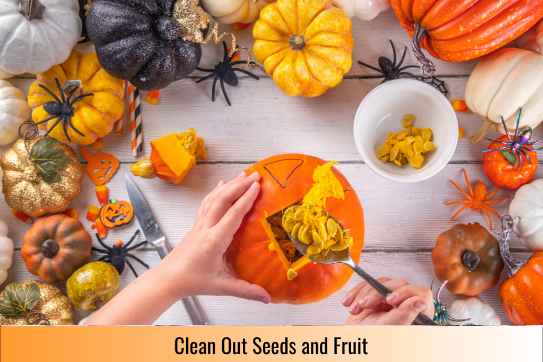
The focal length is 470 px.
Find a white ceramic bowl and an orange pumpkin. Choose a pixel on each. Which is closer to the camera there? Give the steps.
White ceramic bowl: pixel (390, 119), depth ≈ 59.5 cm
Orange pumpkin: pixel (268, 251), depth ≈ 49.3 cm
Compare the depths: 49.3 < 59.5
Closer: orange pumpkin
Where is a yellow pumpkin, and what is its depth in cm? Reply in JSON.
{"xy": [85, 109], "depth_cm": 59.0}
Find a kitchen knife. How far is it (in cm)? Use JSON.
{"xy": [160, 245], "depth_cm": 61.0}
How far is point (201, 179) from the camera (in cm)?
62.8
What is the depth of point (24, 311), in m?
0.573
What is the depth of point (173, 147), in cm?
59.2
